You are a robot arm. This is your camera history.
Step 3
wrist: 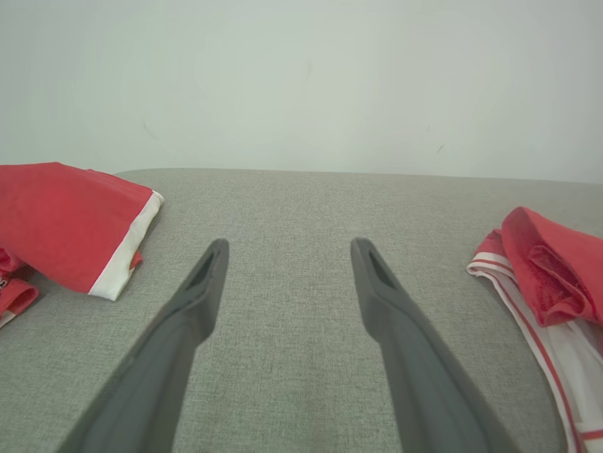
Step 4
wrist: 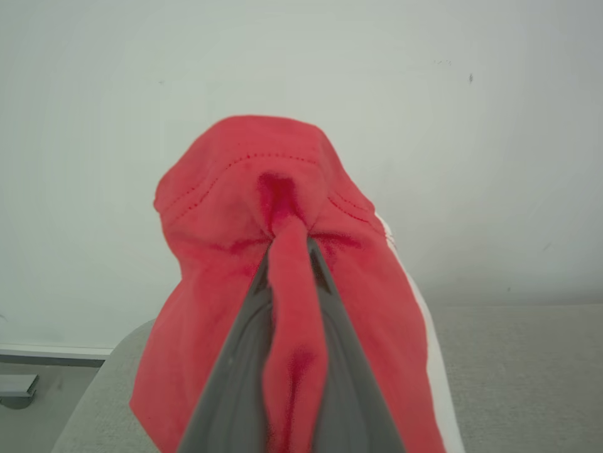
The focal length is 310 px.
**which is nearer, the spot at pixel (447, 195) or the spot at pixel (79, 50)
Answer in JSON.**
{"answer": "spot at pixel (79, 50)"}

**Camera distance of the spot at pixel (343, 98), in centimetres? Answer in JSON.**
{"answer_cm": 36.6}

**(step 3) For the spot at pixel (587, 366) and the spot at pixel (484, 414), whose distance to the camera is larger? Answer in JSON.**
{"answer": "spot at pixel (587, 366)"}

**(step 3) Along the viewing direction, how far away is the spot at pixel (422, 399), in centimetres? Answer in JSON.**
{"answer_cm": 6.2}

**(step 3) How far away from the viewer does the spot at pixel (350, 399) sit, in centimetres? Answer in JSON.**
{"answer_cm": 17.6}

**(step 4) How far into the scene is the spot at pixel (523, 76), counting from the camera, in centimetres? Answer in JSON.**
{"answer_cm": 35.7}

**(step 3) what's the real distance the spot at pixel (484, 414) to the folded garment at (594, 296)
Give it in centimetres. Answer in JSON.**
{"answer_cm": 18.7}

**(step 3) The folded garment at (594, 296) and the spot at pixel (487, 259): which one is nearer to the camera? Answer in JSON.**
{"answer": "folded garment at (594, 296)"}

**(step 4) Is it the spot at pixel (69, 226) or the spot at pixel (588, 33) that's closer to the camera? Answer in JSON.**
{"answer": "spot at pixel (588, 33)"}

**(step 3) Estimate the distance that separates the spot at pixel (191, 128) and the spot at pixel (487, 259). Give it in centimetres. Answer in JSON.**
{"answer_cm": 55.1}

